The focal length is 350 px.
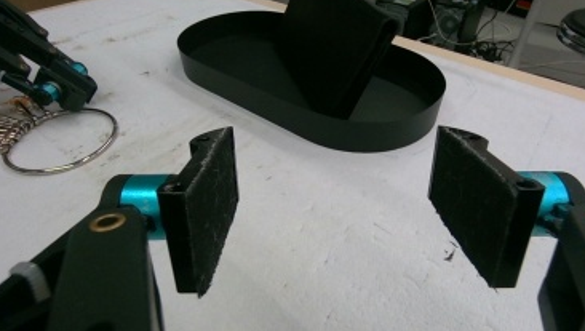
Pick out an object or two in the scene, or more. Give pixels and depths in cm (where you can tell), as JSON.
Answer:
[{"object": "tray", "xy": [232, 82], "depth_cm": 31.7}, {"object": "ring", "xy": [71, 151]}]

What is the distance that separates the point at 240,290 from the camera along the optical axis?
0.19 meters

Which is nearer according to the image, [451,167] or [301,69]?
[451,167]

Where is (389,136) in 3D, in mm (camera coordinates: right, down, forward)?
(75, -22, 267)

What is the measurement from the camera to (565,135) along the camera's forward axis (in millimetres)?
287

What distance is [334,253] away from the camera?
207mm

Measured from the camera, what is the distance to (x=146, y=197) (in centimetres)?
8.4

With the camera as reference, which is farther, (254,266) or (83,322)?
(254,266)

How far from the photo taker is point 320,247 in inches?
8.27

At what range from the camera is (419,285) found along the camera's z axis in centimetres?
18.8

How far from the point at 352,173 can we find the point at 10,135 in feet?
0.94

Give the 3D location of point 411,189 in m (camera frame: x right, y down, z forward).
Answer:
(0.085, 0.017, 0.244)

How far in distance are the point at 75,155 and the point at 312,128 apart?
191 millimetres

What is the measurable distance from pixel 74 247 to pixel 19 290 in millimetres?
12

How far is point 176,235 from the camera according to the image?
0.08m

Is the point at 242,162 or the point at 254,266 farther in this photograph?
the point at 242,162

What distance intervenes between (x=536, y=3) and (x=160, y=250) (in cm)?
174.2

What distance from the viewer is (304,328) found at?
0.570 ft
